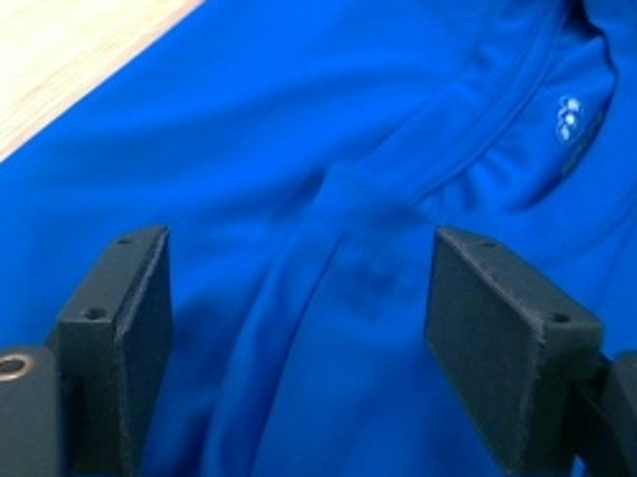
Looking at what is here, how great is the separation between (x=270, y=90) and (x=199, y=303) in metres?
0.077

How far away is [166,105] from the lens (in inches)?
6.40

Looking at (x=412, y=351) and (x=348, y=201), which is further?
(x=348, y=201)

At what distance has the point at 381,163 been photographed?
6.30 inches

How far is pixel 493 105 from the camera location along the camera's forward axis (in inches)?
6.89

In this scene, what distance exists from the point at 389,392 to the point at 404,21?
0.433 ft

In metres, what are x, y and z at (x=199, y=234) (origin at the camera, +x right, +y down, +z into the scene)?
(-0.032, -0.001, 0.144)

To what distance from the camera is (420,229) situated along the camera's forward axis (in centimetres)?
14.4

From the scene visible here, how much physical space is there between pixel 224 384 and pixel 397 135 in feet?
0.302

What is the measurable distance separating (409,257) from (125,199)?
7.7cm

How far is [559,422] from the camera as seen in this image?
2.97 inches

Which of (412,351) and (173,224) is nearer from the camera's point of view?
(412,351)

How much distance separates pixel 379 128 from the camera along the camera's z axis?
0.168 metres

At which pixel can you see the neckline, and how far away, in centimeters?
(592, 120), 17.6 centimeters

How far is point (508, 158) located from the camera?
164 mm

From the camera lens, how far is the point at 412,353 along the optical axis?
0.392 ft

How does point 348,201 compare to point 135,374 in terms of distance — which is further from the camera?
point 348,201

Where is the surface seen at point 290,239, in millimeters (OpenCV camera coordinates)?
(-8, 0, 146)
